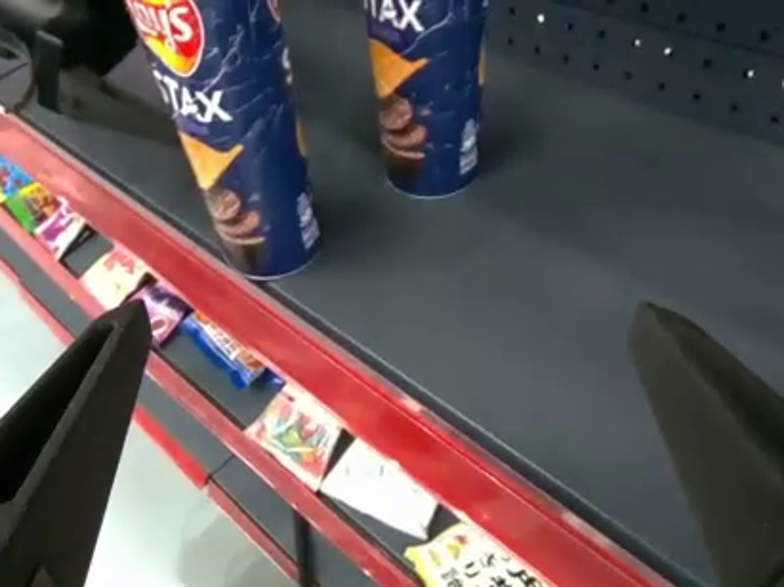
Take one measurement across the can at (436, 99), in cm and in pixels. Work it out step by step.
True size ~ 5.8 cm
Opposite edges: (378, 99), (479, 99)
Size in the image = 479 - 378 = 101 px
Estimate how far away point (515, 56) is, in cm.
49.3
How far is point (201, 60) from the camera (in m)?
0.261
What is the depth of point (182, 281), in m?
0.439
